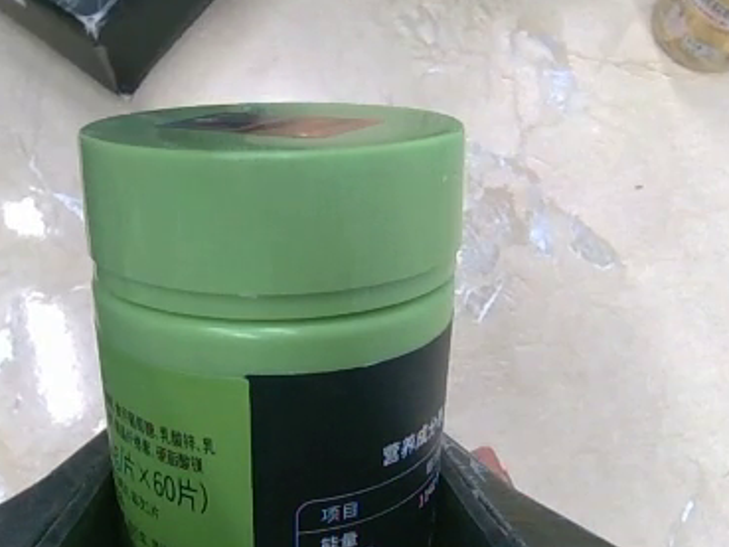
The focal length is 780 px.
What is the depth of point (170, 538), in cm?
10.0
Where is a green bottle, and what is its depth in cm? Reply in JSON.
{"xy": [275, 241], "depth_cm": 8.1}
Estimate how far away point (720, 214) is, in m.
0.338
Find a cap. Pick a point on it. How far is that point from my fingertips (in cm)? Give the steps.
Where the fingertips would meet: at (281, 441), depth ≈ 14.9 cm
Cap: at (230, 212), depth ≈ 7.9 cm
Ahead = object depth - fingertip depth = 7.9 - 14.9 = -7.0 cm
Right of the fingertips ≈ -0.5 cm
Down from the fingertips ≈ -3.2 cm
Total distance = √(ahead² + right² + down²) = √((-7.0)² + (-0.5)² + (-3.2)²) = 7.7 cm
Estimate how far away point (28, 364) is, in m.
0.329
